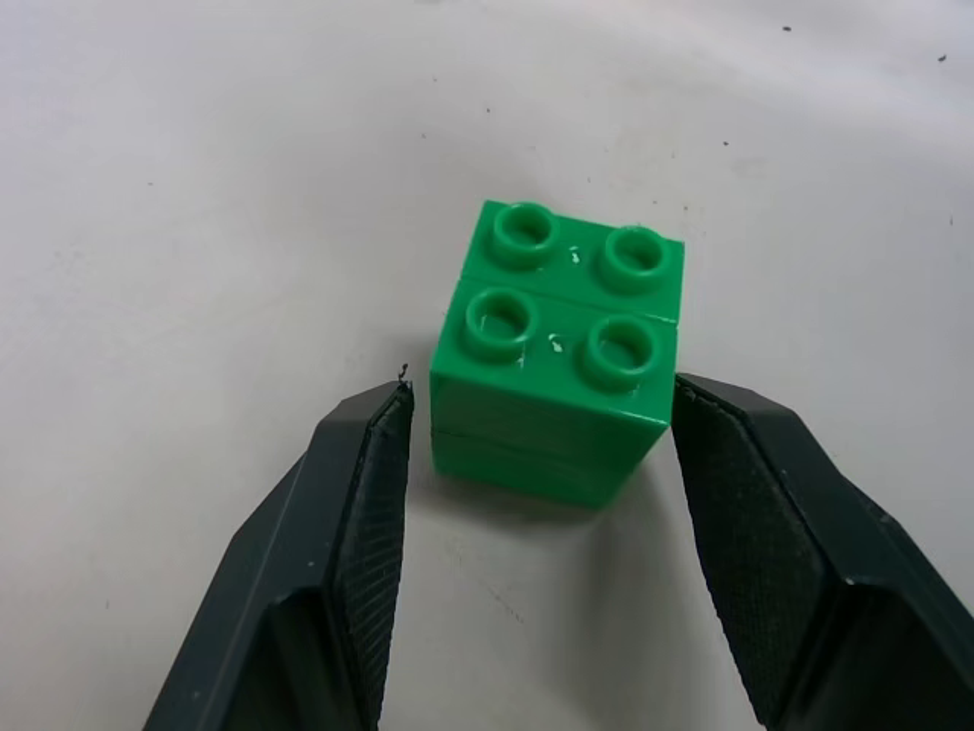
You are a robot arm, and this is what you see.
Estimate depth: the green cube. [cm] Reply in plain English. The green cube is at a depth of 8.6 centimeters.
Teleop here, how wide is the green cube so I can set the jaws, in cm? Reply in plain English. Side to side, the width of the green cube is about 3.3 centimeters.
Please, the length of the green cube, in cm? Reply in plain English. A ruler laid along the green cube would read about 4.7 centimeters.
